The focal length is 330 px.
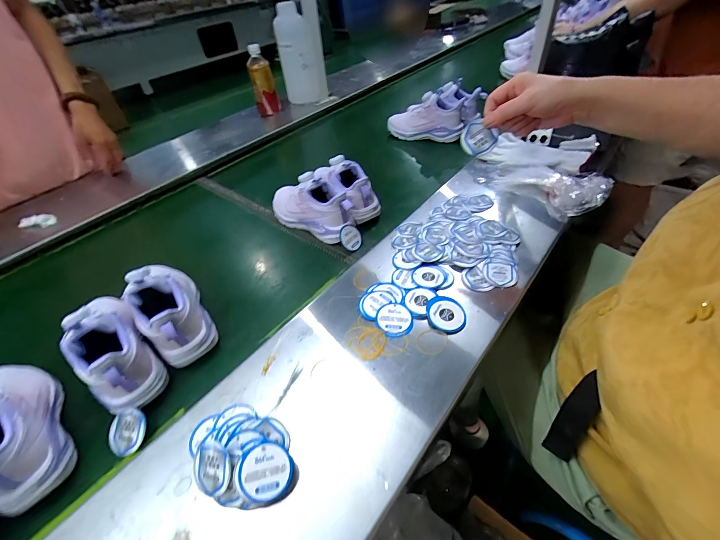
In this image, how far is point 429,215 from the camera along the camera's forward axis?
0.59m

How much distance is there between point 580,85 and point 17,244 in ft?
3.38

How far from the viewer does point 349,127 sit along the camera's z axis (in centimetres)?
121.1

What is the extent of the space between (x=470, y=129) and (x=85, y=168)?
902mm

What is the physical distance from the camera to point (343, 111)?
117.8cm

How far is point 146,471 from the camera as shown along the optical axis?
1.101 ft

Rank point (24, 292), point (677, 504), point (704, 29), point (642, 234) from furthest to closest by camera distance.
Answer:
point (642, 234), point (704, 29), point (24, 292), point (677, 504)

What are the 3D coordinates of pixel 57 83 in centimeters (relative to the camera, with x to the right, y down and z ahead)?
(-67.7, -41.8, 72.8)

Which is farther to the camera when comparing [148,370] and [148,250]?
[148,250]

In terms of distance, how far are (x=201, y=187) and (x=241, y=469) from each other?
2.285 feet

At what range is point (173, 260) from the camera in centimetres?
78.0

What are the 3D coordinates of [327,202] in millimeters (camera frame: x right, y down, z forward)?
(-57, -118, 567)

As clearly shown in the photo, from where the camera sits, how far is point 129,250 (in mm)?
741

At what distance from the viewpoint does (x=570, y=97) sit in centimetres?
39.2

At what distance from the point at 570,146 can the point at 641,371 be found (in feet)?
1.96

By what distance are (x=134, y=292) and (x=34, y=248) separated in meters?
0.45

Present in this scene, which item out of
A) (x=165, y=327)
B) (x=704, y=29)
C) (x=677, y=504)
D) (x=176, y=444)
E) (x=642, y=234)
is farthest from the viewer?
(x=642, y=234)

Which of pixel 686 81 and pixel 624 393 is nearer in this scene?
pixel 624 393

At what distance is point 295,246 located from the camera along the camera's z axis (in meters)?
0.64

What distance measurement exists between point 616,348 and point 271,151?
1003mm

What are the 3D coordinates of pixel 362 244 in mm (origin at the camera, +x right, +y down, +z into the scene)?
(5, -47, 604)

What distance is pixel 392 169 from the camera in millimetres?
825

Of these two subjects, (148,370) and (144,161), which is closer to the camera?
(148,370)
